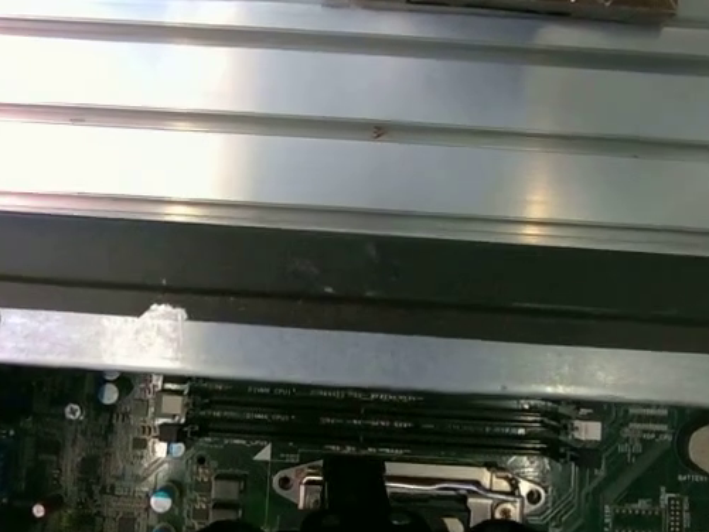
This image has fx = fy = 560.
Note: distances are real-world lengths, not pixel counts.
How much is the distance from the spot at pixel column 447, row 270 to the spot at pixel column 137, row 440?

0.179 m

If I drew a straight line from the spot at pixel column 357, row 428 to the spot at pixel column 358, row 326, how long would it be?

0.154 m

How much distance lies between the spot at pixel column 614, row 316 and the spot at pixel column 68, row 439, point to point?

0.203 m

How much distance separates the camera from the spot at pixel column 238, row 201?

0.242 m

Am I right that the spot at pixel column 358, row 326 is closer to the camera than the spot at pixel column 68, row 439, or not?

yes

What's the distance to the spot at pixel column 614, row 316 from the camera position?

0.070 m

